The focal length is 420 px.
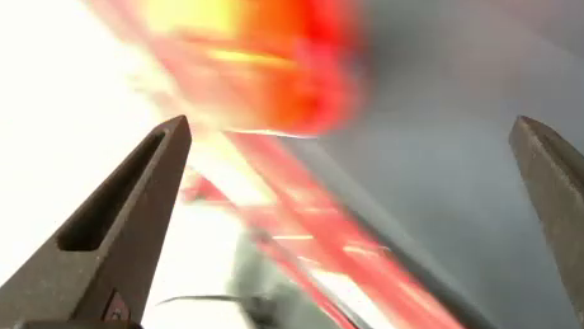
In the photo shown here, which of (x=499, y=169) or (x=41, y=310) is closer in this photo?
(x=41, y=310)

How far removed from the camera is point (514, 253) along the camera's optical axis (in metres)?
0.17

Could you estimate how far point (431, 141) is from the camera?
203 mm

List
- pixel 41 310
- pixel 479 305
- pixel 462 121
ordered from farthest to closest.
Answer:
pixel 462 121 → pixel 479 305 → pixel 41 310

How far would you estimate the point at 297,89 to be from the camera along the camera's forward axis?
229mm

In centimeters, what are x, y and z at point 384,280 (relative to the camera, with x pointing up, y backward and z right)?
(-5.0, -18.1, 4.0)

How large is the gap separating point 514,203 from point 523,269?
0.03 m

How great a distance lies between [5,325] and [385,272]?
14.3 cm

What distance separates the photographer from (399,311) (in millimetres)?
181

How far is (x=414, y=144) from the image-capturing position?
0.20m

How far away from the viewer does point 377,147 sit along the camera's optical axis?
207 mm

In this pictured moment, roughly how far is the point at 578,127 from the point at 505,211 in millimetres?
59

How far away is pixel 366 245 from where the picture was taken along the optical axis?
0.616ft

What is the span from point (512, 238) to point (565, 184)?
9.5 centimetres

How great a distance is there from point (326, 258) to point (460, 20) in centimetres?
15.4

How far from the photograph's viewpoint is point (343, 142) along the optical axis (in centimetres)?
21.1

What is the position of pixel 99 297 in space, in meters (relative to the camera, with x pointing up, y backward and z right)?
(-0.023, -0.077, -0.034)

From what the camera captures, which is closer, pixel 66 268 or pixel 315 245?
pixel 66 268

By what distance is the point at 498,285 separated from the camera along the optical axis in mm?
172

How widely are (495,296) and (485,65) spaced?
120 mm

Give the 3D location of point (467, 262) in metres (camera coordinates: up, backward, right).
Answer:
(-0.042, -0.177, 0.075)

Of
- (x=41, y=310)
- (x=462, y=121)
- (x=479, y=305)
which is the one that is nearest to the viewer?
(x=41, y=310)
